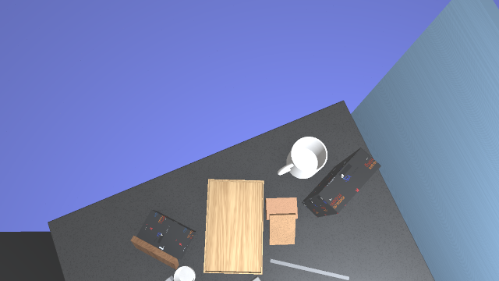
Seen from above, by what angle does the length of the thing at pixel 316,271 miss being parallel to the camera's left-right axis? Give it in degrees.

Around 12 deg.

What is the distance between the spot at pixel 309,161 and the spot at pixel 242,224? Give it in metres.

Around 0.236 meters.

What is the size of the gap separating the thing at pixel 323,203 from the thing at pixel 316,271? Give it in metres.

Around 0.122 meters.

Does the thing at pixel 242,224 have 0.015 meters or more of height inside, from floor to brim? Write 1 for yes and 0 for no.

1

